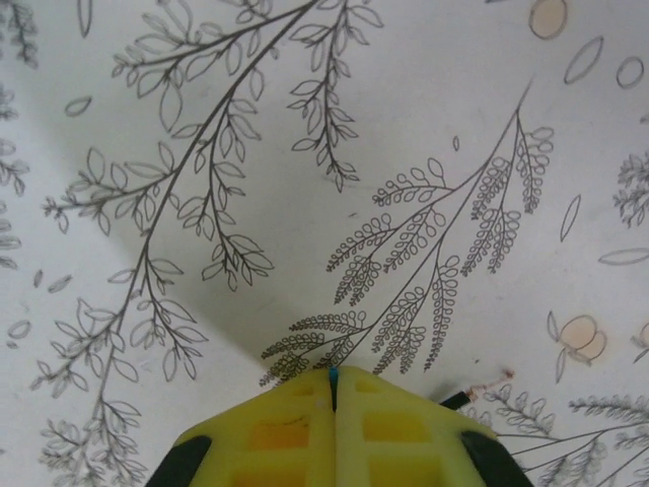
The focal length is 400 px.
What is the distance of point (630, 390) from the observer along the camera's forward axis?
103mm

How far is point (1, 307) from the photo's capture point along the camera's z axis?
0.277 feet

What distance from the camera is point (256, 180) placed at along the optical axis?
3.29 inches

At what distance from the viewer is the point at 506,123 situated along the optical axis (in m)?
0.086

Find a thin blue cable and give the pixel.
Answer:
(332, 375)

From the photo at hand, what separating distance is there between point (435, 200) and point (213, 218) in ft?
0.160

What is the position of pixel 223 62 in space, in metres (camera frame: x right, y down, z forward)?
(-0.021, -0.036, 0.078)

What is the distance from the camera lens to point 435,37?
0.265 feet

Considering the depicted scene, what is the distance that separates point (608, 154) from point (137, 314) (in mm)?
112

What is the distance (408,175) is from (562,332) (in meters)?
0.056

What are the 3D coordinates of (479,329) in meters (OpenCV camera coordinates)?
(0.037, 0.021, 0.095)

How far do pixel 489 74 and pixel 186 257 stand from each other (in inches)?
2.98

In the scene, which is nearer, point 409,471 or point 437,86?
point 409,471

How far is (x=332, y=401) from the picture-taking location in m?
0.076

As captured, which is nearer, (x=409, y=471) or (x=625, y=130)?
(x=409, y=471)

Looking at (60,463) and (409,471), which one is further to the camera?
(60,463)

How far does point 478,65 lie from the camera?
0.083 meters

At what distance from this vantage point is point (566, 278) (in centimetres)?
9.4
